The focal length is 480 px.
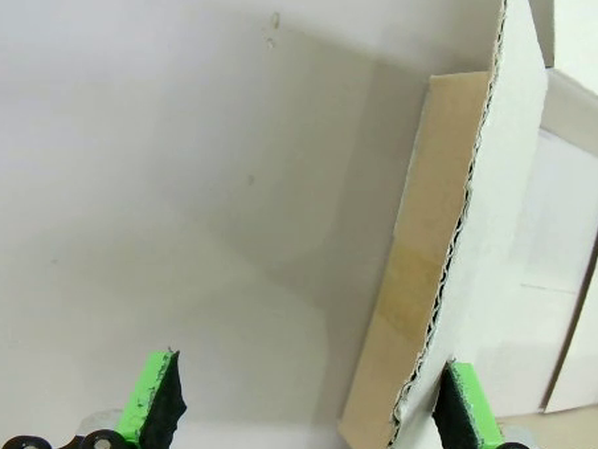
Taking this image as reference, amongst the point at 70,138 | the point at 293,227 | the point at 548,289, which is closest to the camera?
the point at 70,138

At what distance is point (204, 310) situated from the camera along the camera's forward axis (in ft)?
0.903

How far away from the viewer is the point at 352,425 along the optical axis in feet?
1.014

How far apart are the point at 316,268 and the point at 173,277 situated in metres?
0.087

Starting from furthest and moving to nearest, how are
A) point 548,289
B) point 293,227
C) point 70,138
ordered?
1. point 548,289
2. point 293,227
3. point 70,138

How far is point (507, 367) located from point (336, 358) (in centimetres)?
16.5

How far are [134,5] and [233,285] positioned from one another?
16.9 cm

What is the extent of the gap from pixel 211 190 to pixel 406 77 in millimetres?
142

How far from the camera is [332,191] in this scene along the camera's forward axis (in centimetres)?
28.9

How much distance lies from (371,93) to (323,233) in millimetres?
91

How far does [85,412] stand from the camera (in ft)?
0.851

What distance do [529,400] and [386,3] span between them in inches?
14.05

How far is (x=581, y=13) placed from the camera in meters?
0.202

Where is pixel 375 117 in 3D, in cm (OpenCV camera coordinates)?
(4.7, -6.6, 29.0)

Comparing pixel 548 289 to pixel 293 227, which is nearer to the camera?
pixel 293 227

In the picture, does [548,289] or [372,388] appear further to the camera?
[548,289]

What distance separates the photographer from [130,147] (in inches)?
9.64

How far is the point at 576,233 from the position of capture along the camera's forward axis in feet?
1.207

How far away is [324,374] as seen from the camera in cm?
31.1

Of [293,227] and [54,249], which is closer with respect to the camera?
[54,249]

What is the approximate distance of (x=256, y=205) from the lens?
275mm

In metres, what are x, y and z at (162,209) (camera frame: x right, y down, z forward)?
(-0.075, -0.008, 0.257)

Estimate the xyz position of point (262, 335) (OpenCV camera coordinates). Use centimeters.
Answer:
(-2.2, 6.9, 29.1)
